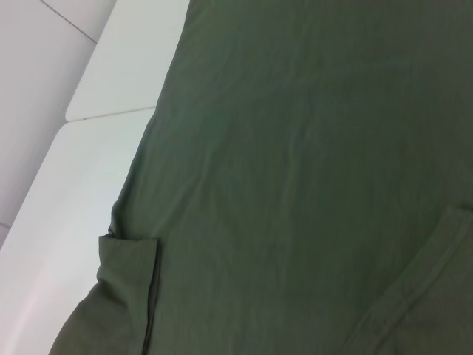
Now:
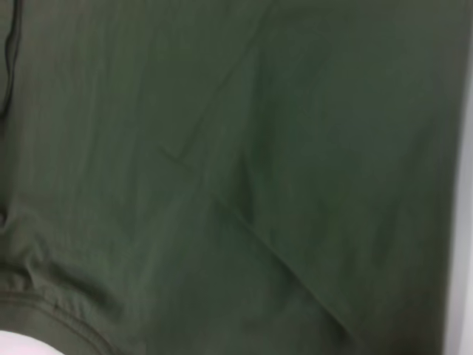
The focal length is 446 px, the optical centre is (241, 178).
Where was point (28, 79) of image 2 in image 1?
[168, 320]
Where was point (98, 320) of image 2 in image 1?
out of view
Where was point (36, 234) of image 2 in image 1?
out of view
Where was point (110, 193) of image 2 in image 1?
out of view
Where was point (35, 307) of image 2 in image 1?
out of view
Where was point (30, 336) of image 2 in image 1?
out of view
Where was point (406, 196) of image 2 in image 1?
out of view
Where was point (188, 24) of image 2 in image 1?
[323, 300]
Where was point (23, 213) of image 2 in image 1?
out of view
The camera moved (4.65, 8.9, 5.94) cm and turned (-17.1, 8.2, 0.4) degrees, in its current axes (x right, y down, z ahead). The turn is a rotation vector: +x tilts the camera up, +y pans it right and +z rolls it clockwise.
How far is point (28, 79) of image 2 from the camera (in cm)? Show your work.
Match in image 1: (168, 320)
Lens distortion: small
Corrected for the turn = (168, 320) rotated by (17.1, -8.2, -0.4) degrees = (106, 185)
Shift in y = 185 − 79 = 106 px
Pixels from centre = 185 − 178 = 7 px
Depth = (focal length × move down − pixels from centre × move ahead) ÷ shift = (446 × 8.9 − 7 × 5.94) ÷ 106 = (3969.4 − 41.58) ÷ 106 = 3927.82 ÷ 106 = 37.1 cm
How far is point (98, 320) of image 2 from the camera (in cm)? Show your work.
Match in image 1: out of view, so can't triangulate
Estimated depth ≈ 29.0 cm
